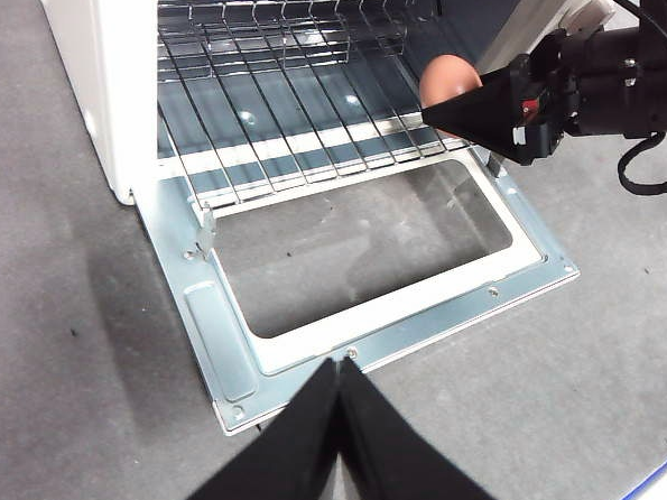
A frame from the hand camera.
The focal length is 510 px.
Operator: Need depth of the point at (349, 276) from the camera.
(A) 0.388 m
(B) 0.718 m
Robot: (A)
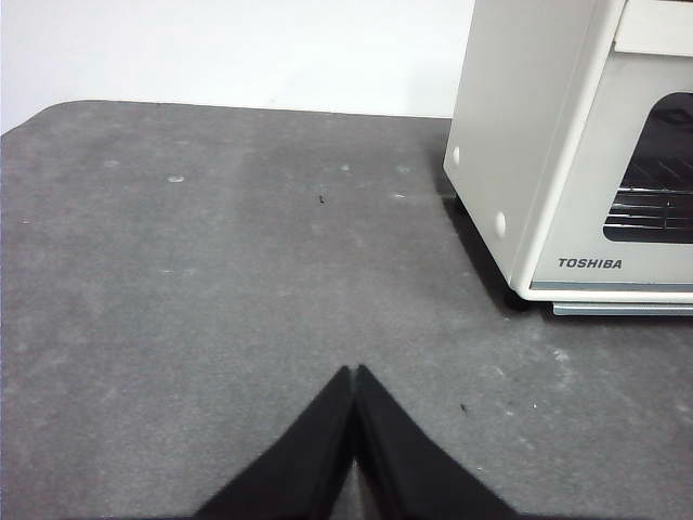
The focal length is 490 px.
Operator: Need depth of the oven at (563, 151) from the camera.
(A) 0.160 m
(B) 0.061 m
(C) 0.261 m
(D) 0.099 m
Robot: (C)
